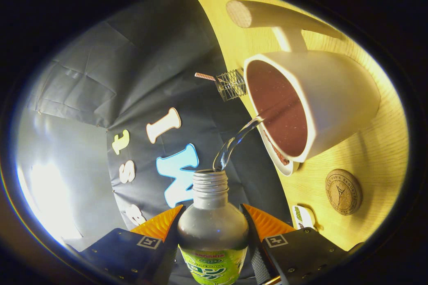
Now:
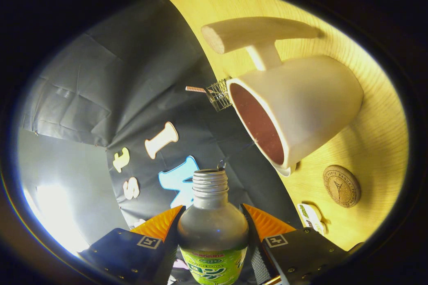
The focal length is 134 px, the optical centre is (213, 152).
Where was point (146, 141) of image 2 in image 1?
[148, 125]
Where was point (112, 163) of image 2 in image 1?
[111, 145]
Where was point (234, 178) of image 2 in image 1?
[232, 172]
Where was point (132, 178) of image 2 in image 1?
[129, 162]
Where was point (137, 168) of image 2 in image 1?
[135, 151]
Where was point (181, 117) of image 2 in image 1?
[186, 104]
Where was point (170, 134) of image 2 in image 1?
[173, 120]
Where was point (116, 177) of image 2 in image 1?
[114, 159]
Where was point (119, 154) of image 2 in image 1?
[119, 136]
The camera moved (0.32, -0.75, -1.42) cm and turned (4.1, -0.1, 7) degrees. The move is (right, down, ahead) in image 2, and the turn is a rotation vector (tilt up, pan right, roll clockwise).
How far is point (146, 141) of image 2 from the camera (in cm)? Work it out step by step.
In image 1: (148, 125)
Lens distortion: too large to triangulate
Depth by eye: about 91.2 cm
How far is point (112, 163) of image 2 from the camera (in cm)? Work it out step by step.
In image 1: (111, 145)
Lens distortion: too large to triangulate
Depth by eye: about 108.1 cm
